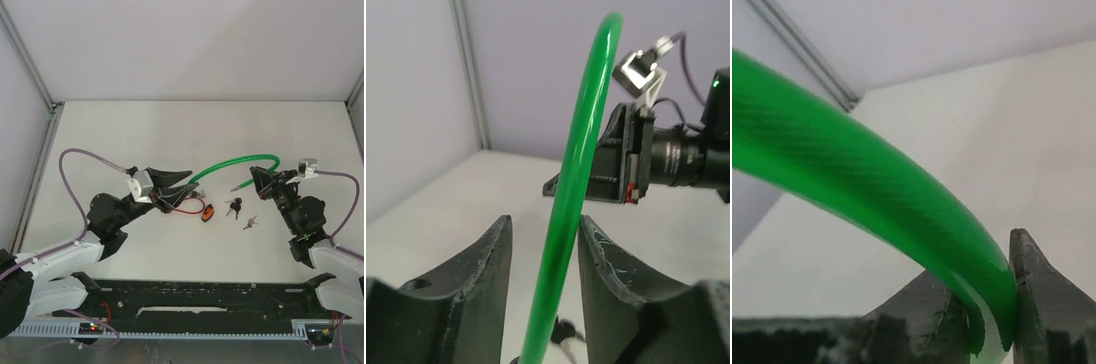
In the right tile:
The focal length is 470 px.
Checking point column 888, row 348 against point column 846, row 299, the one with less depth is point column 888, row 348.
distance from point column 1059, row 170 to point column 1044, row 250 is roughly 10 cm
The camera's distance to point column 1059, row 170 comes out to 45 cm.
